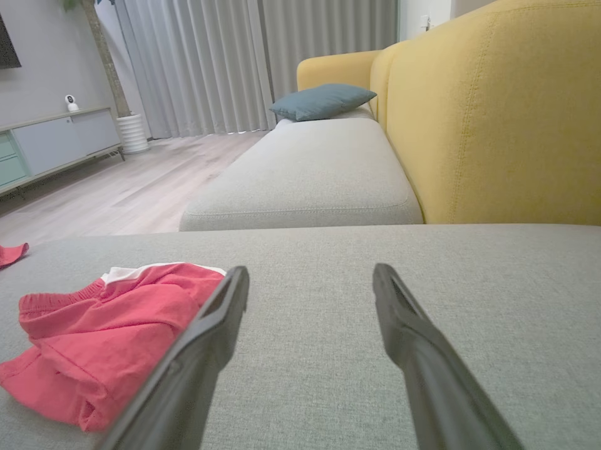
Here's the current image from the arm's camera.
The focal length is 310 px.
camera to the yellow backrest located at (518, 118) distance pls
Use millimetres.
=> 476 millimeters
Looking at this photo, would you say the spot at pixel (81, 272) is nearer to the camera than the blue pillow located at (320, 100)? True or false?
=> true
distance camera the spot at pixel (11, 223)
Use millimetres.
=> 1834 millimeters
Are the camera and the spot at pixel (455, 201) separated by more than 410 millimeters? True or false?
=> true
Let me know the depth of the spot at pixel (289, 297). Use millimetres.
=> 321 millimeters
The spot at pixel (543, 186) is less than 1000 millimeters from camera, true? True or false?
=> true
